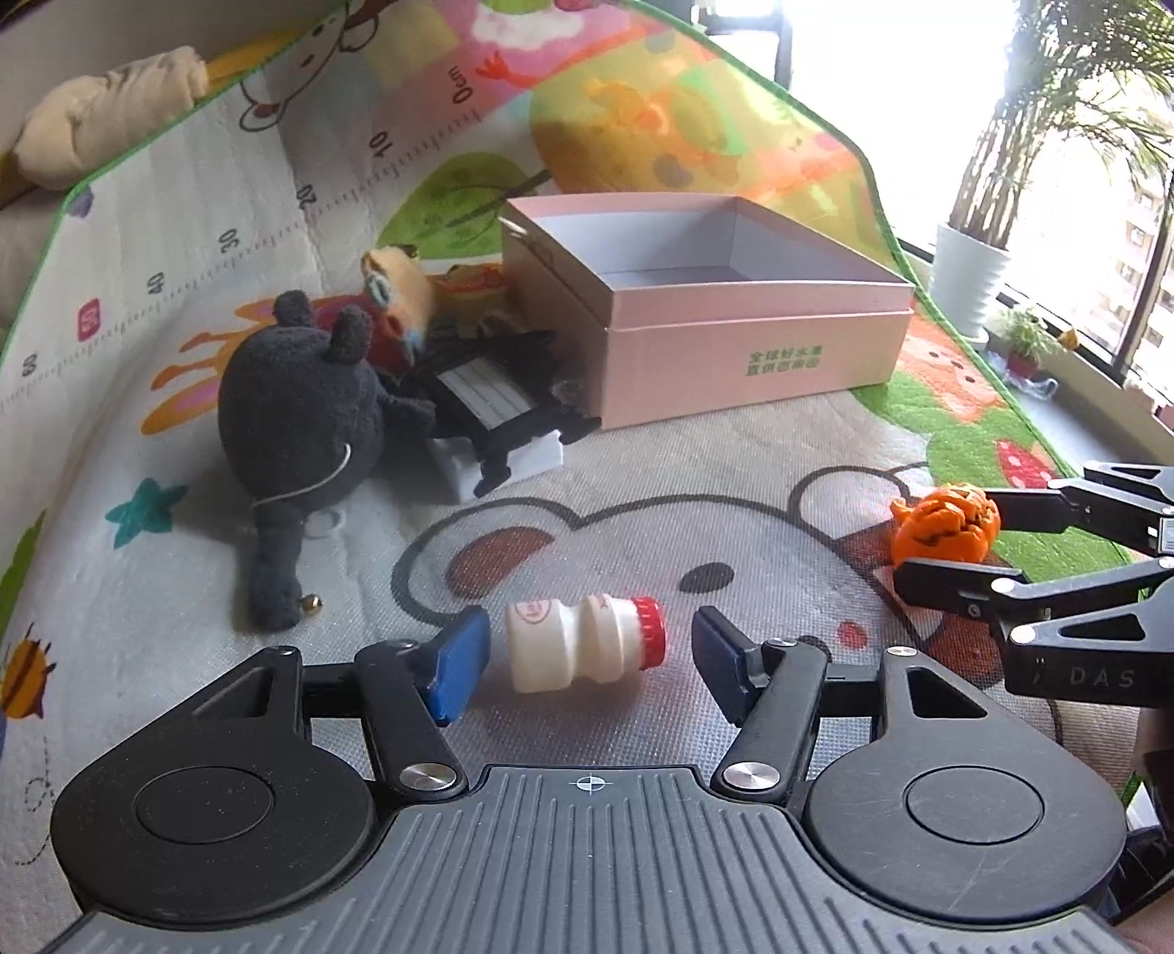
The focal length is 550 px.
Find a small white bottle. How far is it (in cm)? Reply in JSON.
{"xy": [605, 637], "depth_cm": 13.6}
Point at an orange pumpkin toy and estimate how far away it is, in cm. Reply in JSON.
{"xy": [955, 521], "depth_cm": 16.8}
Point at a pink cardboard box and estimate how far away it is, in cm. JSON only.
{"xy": [687, 303], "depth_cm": 22.3}
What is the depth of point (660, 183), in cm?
46.2
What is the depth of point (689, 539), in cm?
20.6
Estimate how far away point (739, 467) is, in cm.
23.9
